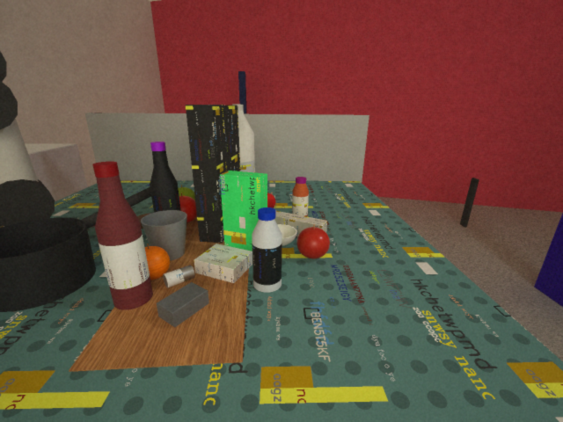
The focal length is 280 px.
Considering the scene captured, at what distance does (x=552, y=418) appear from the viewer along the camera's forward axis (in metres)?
0.303

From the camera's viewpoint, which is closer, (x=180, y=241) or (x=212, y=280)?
(x=212, y=280)

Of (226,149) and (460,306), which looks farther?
(226,149)

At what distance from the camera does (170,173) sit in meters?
0.639

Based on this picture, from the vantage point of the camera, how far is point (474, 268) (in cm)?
220.7

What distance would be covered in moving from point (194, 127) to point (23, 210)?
1.279 feet

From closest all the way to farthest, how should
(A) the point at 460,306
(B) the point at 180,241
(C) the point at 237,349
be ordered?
(C) the point at 237,349 < (A) the point at 460,306 < (B) the point at 180,241

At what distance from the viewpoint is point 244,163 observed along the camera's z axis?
815mm

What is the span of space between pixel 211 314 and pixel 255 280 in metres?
0.095

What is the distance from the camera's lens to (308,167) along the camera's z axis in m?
1.221

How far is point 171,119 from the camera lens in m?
1.136

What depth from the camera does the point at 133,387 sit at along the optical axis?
1.088 feet

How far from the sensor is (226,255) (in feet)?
1.830

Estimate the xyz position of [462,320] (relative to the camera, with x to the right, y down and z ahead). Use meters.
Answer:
(0.283, 0.171, 0.440)

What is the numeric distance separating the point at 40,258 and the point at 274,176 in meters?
0.890

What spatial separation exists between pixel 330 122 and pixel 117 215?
0.944m

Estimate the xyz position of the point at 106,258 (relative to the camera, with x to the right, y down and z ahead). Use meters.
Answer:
(-0.261, 0.072, 0.421)

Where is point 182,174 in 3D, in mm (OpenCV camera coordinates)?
(-428, -158, 1217)

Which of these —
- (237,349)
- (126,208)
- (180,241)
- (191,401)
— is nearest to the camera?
(191,401)

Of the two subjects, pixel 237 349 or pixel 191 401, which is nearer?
pixel 191 401

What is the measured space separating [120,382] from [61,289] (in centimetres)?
24.1

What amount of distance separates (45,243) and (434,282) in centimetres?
77.6

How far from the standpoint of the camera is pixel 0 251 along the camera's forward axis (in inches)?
20.57
